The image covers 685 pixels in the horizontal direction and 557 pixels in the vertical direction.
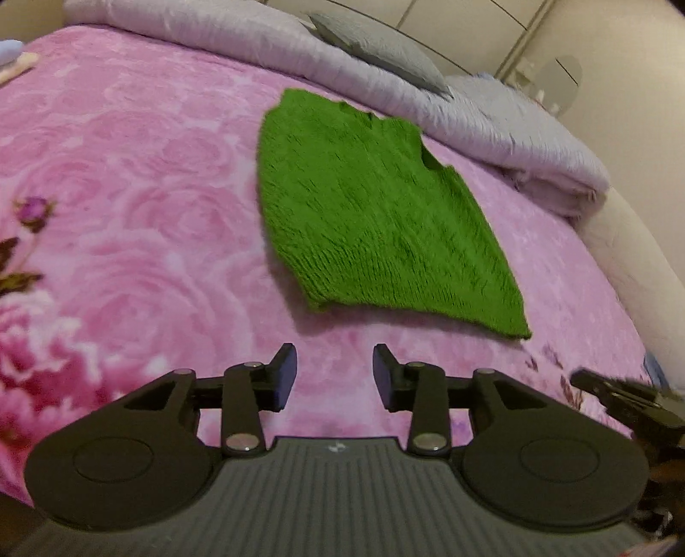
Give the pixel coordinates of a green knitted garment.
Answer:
(377, 223)

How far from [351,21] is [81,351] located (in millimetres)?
946

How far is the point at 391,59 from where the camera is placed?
664mm

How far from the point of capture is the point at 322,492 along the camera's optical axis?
0.049 meters

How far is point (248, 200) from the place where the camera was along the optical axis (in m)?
0.301

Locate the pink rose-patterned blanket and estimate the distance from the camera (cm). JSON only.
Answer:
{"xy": [128, 193], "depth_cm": 23.2}

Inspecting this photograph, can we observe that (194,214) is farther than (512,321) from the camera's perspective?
No

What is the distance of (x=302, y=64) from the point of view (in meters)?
0.594

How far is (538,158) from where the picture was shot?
79.0 centimetres

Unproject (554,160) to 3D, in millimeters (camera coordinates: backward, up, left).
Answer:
(-788, 390, -661)

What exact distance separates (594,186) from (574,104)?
718mm

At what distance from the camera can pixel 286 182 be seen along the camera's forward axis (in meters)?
0.319

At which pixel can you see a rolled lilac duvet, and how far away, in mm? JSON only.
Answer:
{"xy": [428, 99], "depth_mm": 708}

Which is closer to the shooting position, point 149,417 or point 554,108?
point 149,417

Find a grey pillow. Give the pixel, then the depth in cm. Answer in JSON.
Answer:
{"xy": [380, 46], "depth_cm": 64.3}

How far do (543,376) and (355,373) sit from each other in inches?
11.36

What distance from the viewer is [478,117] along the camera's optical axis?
78.3 centimetres

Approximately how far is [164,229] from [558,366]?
1.689 feet

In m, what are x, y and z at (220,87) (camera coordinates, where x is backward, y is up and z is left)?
(-0.455, 0.345, 0.214)

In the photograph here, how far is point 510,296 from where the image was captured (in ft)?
1.247

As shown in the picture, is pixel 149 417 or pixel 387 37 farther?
pixel 387 37
